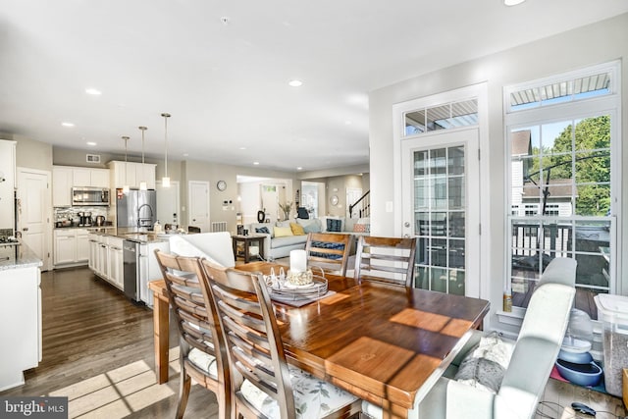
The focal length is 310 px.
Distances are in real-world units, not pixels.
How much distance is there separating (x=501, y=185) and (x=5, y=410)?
13.0 ft

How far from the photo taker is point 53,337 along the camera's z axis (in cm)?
308

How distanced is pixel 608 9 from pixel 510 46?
630mm

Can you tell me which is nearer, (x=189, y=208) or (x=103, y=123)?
(x=103, y=123)

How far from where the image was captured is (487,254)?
290 cm

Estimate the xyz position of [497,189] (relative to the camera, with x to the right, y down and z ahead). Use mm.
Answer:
(1713, -183, 2848)

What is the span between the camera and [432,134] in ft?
10.7

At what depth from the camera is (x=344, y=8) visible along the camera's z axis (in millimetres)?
2158

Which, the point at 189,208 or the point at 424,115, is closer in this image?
the point at 424,115

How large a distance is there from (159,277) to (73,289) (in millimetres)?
2075

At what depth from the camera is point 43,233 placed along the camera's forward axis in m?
6.18

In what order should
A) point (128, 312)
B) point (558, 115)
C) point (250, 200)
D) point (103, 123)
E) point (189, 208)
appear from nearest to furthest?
1. point (558, 115)
2. point (128, 312)
3. point (103, 123)
4. point (189, 208)
5. point (250, 200)

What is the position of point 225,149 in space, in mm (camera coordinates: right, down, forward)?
(-2136, -1440, 7355)

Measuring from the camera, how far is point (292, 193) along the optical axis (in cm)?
1210

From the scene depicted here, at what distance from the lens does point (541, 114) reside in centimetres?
265

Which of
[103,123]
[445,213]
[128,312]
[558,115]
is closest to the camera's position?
[558,115]

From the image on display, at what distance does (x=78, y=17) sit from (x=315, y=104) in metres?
2.66

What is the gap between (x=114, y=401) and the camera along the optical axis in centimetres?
204

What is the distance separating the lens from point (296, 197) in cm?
1227

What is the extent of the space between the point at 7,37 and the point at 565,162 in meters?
4.74

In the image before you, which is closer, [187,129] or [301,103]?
[301,103]

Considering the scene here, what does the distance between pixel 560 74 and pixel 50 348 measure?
5104 millimetres

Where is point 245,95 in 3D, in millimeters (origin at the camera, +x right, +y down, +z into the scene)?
(-857, -1431, 3844)
